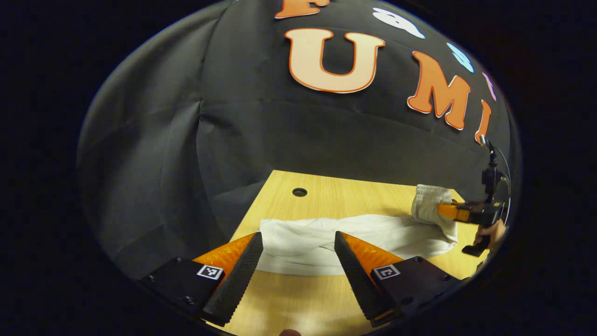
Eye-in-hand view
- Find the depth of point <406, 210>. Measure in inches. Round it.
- 18 in
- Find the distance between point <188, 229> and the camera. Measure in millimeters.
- 439 mm
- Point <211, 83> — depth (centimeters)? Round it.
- 36 cm
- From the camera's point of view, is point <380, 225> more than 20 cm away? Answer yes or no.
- yes
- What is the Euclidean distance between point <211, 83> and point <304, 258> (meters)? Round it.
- 0.65 m
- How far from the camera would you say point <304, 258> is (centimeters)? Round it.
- 28 cm
